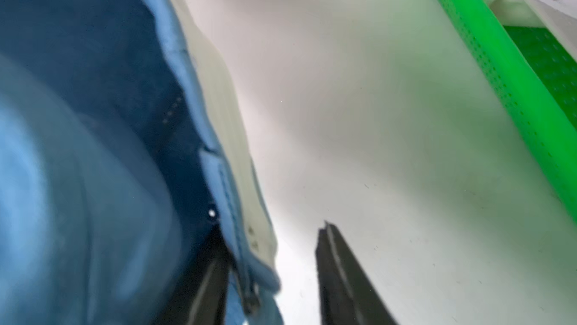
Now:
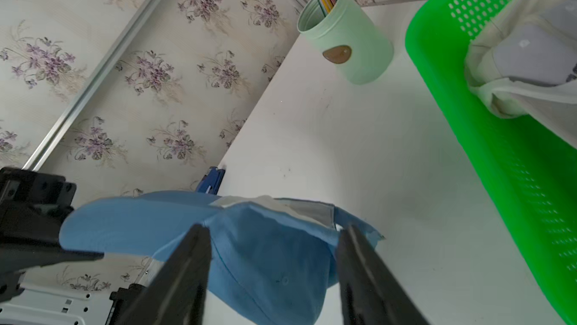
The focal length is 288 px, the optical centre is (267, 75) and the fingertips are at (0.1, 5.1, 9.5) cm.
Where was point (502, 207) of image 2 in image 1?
[547, 126]
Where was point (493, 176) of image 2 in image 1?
[534, 87]
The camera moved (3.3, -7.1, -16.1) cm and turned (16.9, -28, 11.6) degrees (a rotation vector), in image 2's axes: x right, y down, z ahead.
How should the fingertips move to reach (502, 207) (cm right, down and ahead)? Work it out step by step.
Same point in image 1: (547, 126)
Lens distortion: small
With the camera's turn undone = (547, 126) rotated by (-16.9, 28, -11.6) degrees = (1329, 187)
Parallax in x = 1329 - 502 = 827 px
Pixels from centre = 1329 - 267 = 1062 px
Depth = (focal length * move right - pixels from centre * move ahead) / parallax = (288 * 3.3 - 1062 * (-16.1)) / 827 = (950.4 - (-17098.2)) / 827 = 18048.6 / 827 = 21.8 cm
Right of the camera ≈ 17.8 cm
Down from the camera ≈ 9.4 cm
From the fingertips = (right, down, depth) - fingertips = (17.8, 9.4, 21.8) - (0.1, 5.1, 9.5) = (17.7, 4.3, 12.3) cm
If I closed now, would that point be between the fingertips? no
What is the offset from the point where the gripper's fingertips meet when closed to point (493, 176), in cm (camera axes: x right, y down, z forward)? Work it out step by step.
Same point in image 1: (534, 87)
Lens distortion: small
With the camera's turn undone = (534, 87) rotated by (-16.9, 28, -11.6) degrees = (1135, 93)
Parallax in x = 1135 - 493 = 642 px
Pixels from centre = 1135 - 267 = 868 px
Depth = (focal length * move right - pixels from centre * move ahead) / parallax = (288 * 3.3 - 868 * (-16.1)) / 642 = (950.4 - (-13974.8)) / 642 = 14925.2 / 642 = 23.2 cm
Right of the camera ≈ 18.2 cm
Down from the camera ≈ 7.6 cm
From the fingertips = (right, down, depth) - fingertips = (18.2, 7.6, 23.2) - (0.1, 5.1, 9.5) = (18.1, 2.5, 13.7) cm
If I closed now, would that point be between the fingertips? no
